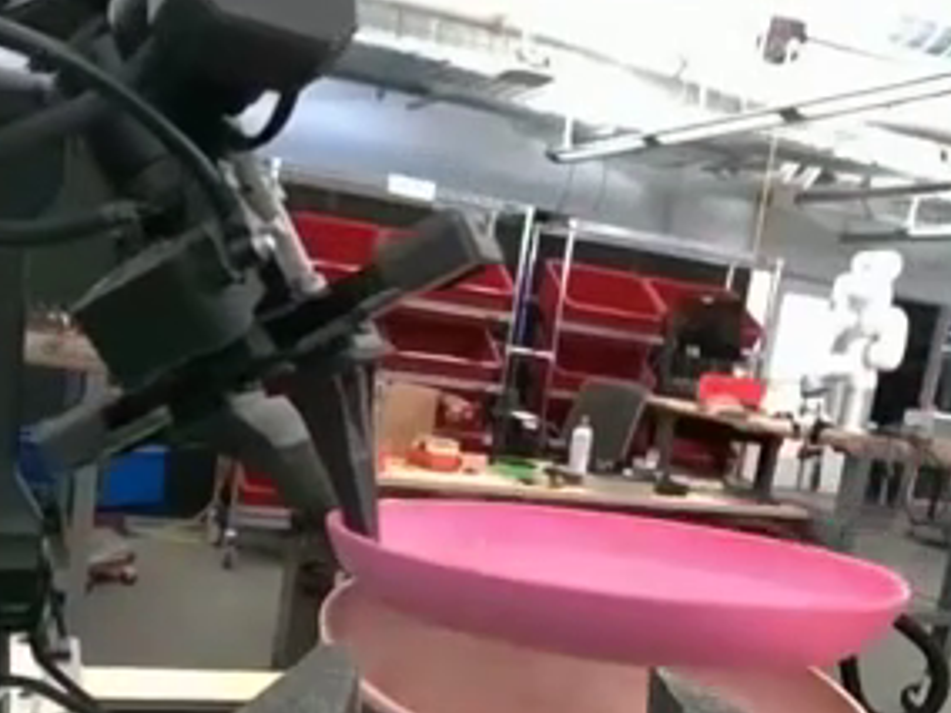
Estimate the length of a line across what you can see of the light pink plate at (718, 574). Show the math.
Real size ~ 17.0 cm
Edges: (335, 553), (887, 622)
Size in pixels = sqrt((887 - 335)**2 + (622 - 553)**2) = 556 px
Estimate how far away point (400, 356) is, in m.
3.728
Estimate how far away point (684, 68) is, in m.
4.783
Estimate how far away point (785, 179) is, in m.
5.196
